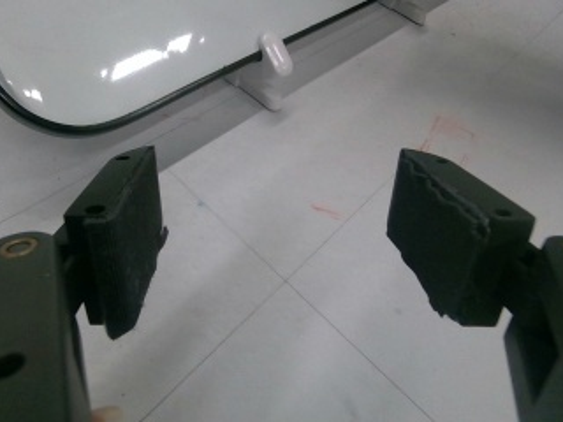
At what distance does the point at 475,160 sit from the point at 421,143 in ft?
0.11

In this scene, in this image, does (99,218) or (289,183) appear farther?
(289,183)

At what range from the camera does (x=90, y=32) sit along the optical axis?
136mm

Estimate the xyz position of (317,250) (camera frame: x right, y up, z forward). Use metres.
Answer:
(0.015, -0.017, 0.167)

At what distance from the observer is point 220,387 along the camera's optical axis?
127mm

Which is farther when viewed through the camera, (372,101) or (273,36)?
(372,101)

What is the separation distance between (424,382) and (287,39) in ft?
0.56

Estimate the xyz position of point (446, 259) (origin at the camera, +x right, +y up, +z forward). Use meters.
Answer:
(0.037, -0.011, 0.090)

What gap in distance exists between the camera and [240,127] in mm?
199

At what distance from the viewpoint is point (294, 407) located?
0.13 m

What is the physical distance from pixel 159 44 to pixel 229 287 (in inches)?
4.05

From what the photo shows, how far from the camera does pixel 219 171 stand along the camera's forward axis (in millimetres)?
179

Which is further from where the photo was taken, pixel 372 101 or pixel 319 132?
pixel 372 101

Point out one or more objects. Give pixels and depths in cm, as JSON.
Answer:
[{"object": "small white clip", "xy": [277, 57], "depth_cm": 18.6}]

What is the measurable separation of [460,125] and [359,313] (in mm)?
150

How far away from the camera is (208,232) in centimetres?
15.9

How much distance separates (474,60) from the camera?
293 mm

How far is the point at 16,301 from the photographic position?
6.0 centimetres
